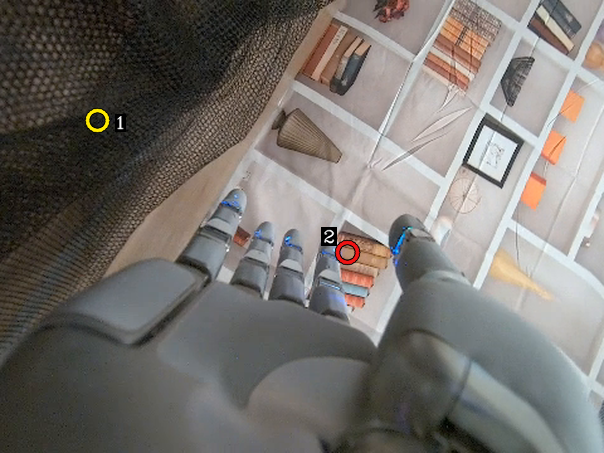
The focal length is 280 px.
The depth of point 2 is 514 millimetres.
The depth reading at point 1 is 169 millimetres.
